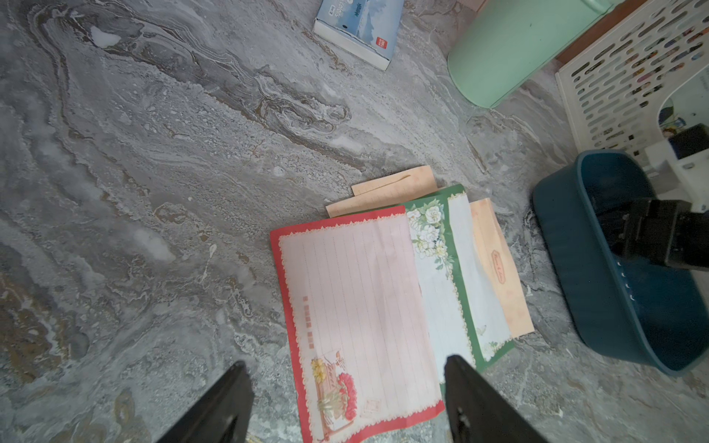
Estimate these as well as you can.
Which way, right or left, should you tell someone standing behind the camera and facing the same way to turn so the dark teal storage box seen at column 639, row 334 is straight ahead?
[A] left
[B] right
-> [B]
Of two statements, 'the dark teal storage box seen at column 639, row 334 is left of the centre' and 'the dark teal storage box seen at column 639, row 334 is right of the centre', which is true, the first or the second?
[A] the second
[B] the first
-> [A]
